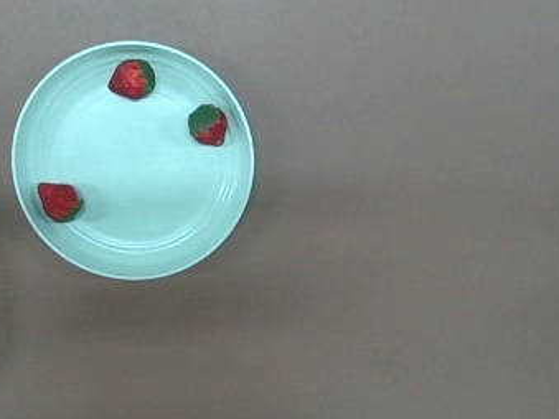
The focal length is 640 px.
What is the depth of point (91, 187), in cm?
54.7
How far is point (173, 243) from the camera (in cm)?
55.3
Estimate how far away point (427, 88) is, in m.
0.54
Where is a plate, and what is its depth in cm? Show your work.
Location: (134, 160)
Endpoints: (12, 160), (254, 160)
Apparent size = 254 - 12 = 242 px
Actual size ~ 19.9 cm
Distance from the camera = focal length * actual size / apparent size = 640 * 19.9 / 242 = 52.6 cm
